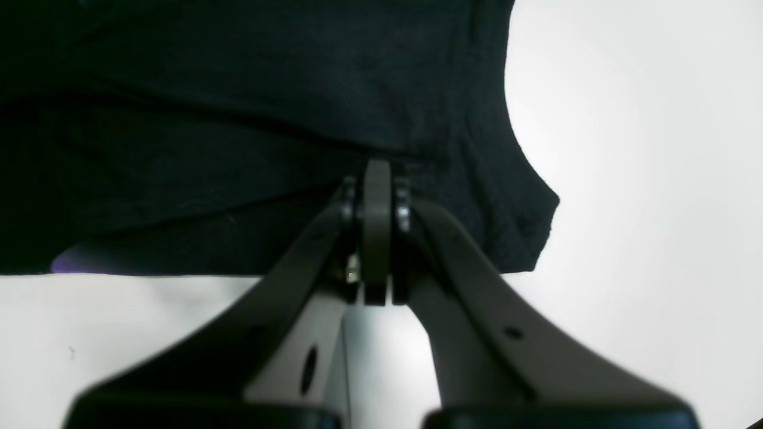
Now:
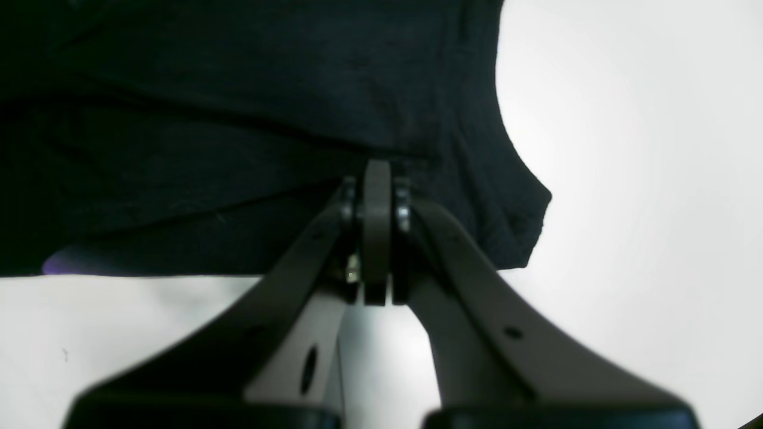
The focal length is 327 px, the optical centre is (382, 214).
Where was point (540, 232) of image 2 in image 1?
[548, 236]
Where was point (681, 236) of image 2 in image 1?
[686, 242]
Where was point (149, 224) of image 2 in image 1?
[157, 224]
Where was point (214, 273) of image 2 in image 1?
[221, 273]
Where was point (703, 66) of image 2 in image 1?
[710, 73]
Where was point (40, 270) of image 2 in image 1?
[49, 268]
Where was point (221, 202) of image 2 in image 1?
[229, 202]
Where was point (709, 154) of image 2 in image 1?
[715, 160]
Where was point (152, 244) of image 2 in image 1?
[160, 243]
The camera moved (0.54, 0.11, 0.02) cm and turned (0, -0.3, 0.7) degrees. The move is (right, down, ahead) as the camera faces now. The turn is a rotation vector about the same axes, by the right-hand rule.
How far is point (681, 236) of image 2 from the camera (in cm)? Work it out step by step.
Same point in image 1: (686, 242)
Lens distortion: small
With the camera's turn undone = (686, 242) rotated by (0, 0.3, -0.7) degrees = (690, 238)
Shift in x = 690 - 681 = 9 px, too small to triangulate
Depth by eye ≈ 19.6 cm
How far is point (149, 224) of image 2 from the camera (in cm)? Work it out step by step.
Same point in image 1: (157, 224)
Lens distortion: small
With the camera's turn undone = (157, 224) rotated by (0, 0.3, -0.7) degrees = (160, 227)
Shift in x = 160 - 149 = 11 px
Pixels from centre = 160 - 382 = -222 px
Depth = (focal length × move right - pixels from centre × move ahead) / shift = (327 × 0.54 - (-222) × 0.02) / 11 = (176.58 - (-4.44)) / 11 = 181.02 / 11 = 16.5 cm
